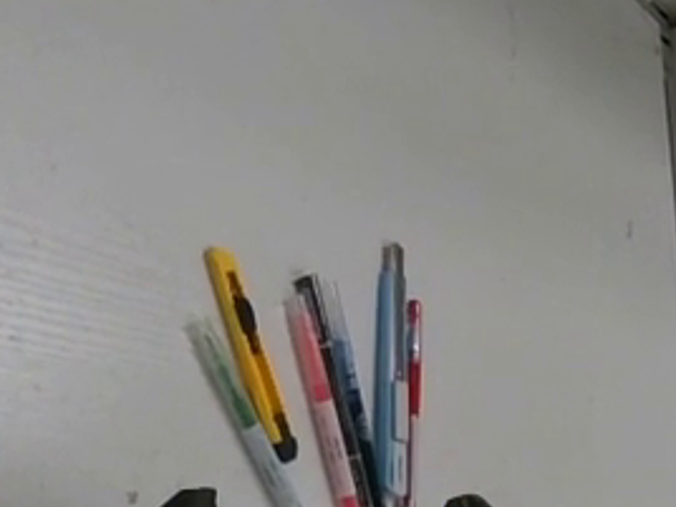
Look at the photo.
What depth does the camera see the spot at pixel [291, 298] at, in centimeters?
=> 48.8 centimeters
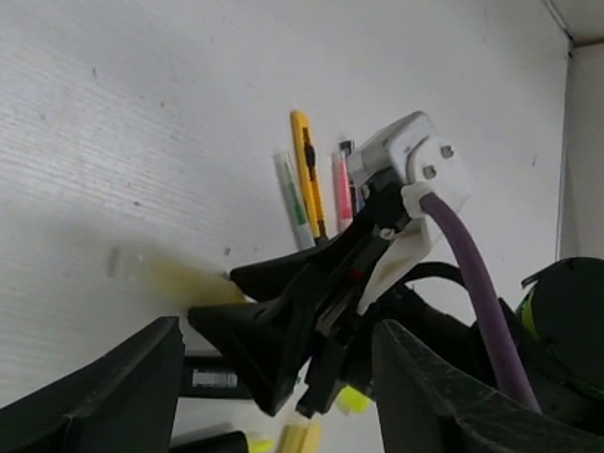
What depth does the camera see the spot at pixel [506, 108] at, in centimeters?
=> 70.7 centimeters
